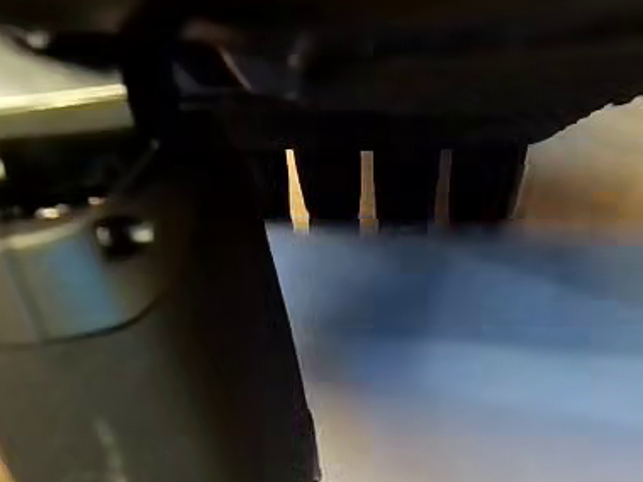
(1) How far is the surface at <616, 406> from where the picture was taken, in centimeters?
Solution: 7.4 centimeters
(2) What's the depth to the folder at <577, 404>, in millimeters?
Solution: 75 millimeters
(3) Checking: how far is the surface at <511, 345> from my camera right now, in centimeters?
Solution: 7.6 centimeters
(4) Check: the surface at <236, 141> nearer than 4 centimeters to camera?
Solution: no
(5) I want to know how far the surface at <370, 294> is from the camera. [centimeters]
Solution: 8.4 centimeters
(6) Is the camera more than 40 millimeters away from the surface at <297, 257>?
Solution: yes
